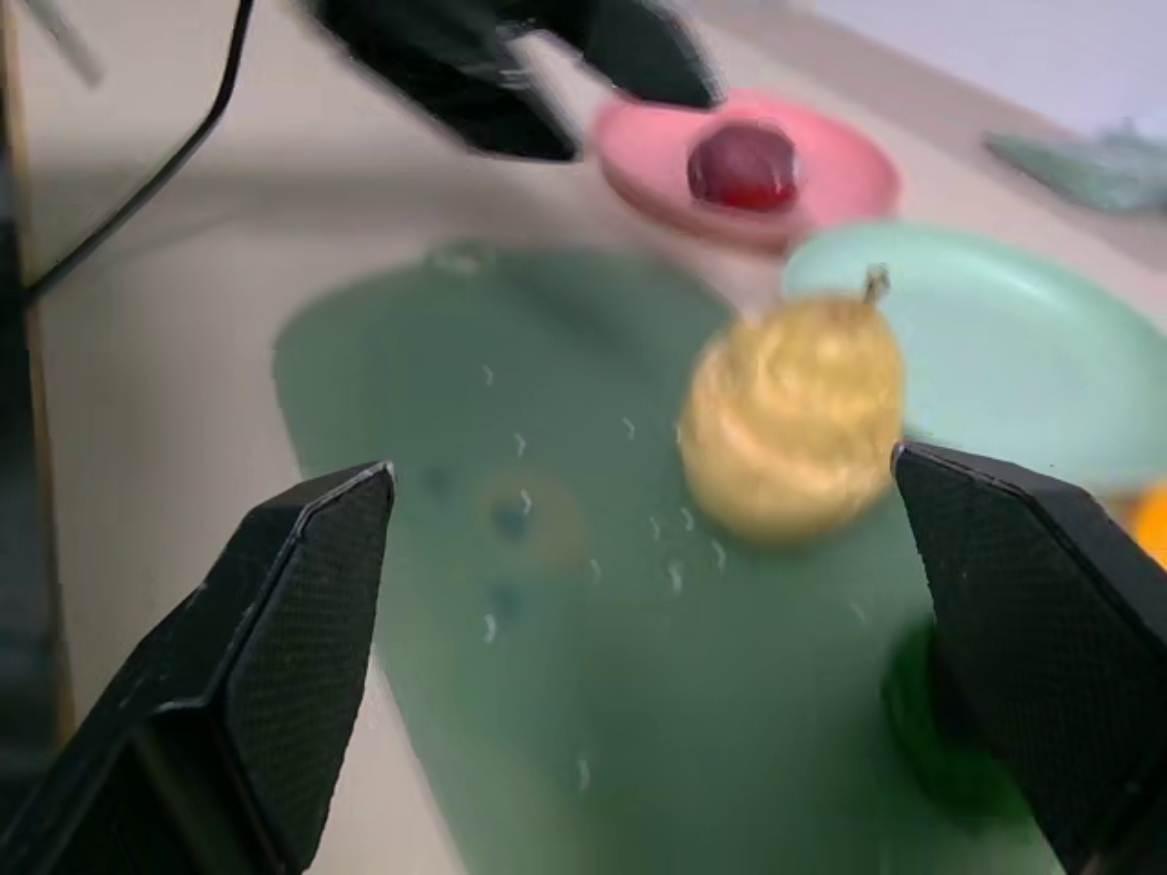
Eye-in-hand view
The width across the round reddish-purple fruit at (x=743, y=164) works out to six centimetres.
